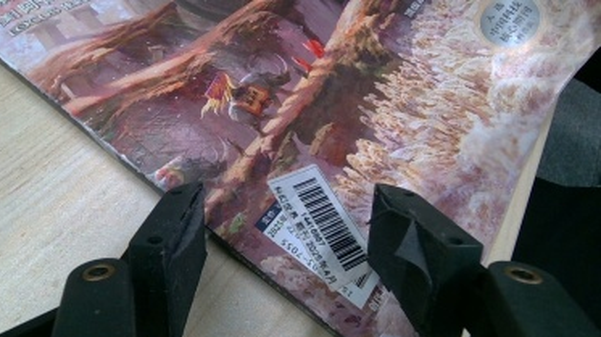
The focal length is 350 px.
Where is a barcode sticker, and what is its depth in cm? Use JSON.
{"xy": [326, 231], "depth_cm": 11.5}
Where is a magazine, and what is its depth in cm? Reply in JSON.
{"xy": [289, 100], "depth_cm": 13.5}
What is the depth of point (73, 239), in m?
0.106
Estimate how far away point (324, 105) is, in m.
0.136
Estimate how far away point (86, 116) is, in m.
0.122
